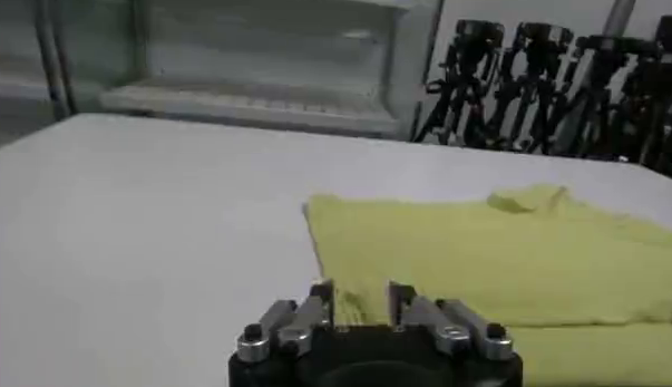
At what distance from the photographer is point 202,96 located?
45.48 inches

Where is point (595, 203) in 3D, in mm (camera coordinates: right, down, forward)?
(415, 16, 577)

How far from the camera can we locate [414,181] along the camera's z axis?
22.19 inches

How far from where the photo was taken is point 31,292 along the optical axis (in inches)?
10.44

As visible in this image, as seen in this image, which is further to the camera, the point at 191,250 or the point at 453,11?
the point at 453,11

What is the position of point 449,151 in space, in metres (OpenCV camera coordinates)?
(0.228, -0.084, 0.735)

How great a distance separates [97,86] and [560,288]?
1233mm

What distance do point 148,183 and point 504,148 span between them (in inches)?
48.35

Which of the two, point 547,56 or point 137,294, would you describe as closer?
point 137,294

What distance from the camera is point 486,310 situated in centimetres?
30.1

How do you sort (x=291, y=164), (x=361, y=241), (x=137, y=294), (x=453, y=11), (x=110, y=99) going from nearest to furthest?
(x=137, y=294), (x=361, y=241), (x=291, y=164), (x=110, y=99), (x=453, y=11)

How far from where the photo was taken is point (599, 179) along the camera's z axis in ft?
2.294

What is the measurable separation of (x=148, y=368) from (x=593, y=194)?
0.685m

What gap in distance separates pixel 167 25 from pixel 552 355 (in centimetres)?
149.3

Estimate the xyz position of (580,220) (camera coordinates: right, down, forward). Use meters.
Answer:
(0.334, 0.037, 0.494)

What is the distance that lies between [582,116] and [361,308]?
1498 millimetres

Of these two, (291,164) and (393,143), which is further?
(393,143)

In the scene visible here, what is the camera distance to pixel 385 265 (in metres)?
0.347

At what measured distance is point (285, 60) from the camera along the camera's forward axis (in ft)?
4.644

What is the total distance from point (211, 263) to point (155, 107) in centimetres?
91.6

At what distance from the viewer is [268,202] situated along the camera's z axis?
17.34 inches

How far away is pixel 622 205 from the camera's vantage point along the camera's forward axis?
581 mm

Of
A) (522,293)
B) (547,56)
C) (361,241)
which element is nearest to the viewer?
(522,293)
